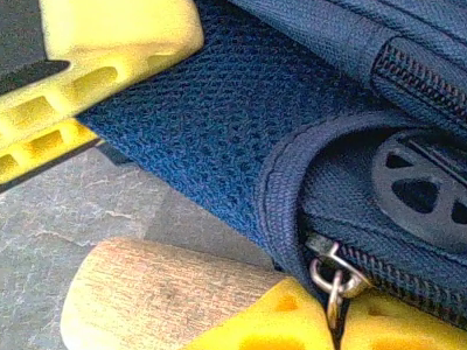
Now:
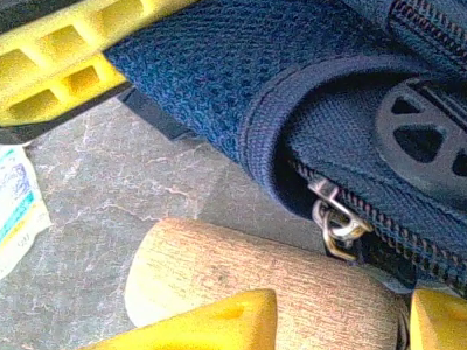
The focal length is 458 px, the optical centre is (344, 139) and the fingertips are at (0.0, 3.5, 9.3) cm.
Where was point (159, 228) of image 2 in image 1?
[102, 247]
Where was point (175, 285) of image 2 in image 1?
[119, 306]
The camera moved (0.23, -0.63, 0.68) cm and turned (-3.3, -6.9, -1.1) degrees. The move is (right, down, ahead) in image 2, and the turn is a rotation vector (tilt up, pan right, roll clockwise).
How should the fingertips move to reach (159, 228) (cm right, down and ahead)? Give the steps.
In image 1: (102, 247)
Lens distortion: small, but the point shifts too little to triangulate reliably
Depth by eye ≈ 24.9 cm
Right of the camera = (x - centre x) * depth / focal length = (159 - 344) * 24.9 / 458 = -10.1 cm
Down from the camera = (y - centre y) * depth / focal length = (228 - 139) * 24.9 / 458 = 4.8 cm
Offset = (right, down, depth) - fingertips = (-10.1, 4.8, 24.9) - (0.0, 3.5, 9.3) = (-10.1, 1.3, 15.6) cm
If I closed now, would that point be between the fingertips? no
